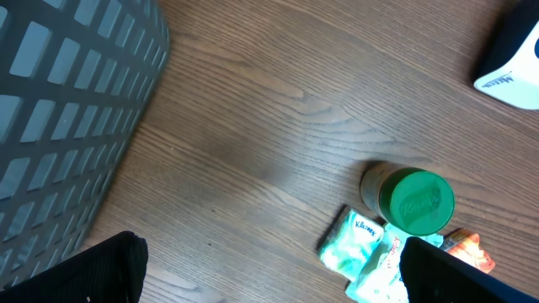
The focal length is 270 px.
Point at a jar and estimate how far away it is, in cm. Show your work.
Pixel: (408, 194)
Edge pixels: (393, 224), (421, 169)
Apparent size = √((421 − 393)² + (224 − 169)²) = 62 px
True size ≈ 6.0 cm
Distance from the camera = focal length × true size ÷ apparent size = 270 × 6.0 ÷ 62 = 26.1 cm
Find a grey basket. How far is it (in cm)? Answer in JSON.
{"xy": [85, 46], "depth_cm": 16.2}
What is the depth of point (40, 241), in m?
0.217
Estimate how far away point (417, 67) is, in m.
0.340
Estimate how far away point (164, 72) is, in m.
0.334
